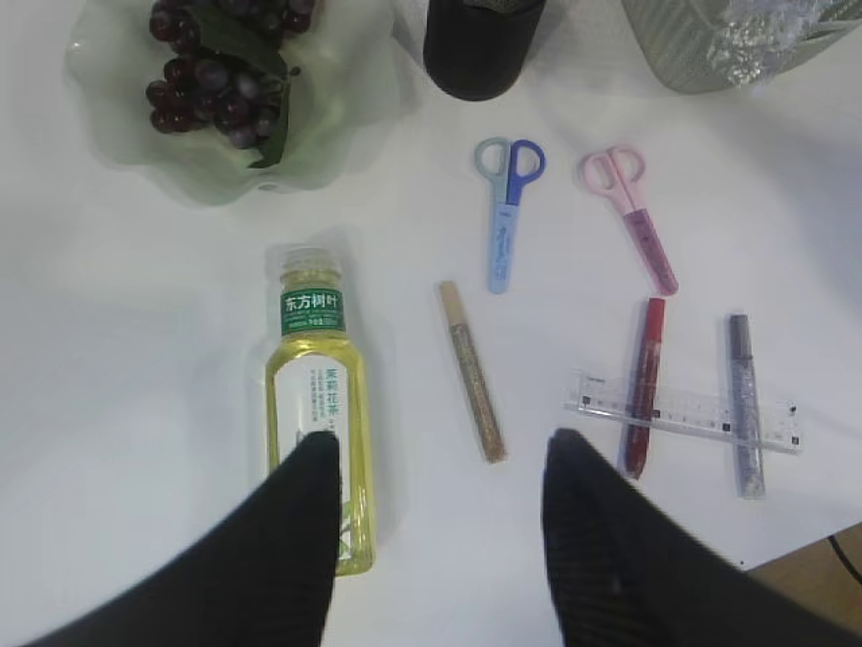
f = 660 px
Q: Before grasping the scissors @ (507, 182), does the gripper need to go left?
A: no
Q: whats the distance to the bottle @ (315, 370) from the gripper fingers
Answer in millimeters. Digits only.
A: 287
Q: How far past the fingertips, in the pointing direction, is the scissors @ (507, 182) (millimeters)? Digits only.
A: 398
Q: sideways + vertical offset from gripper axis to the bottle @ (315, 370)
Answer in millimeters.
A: left by 74, down by 109
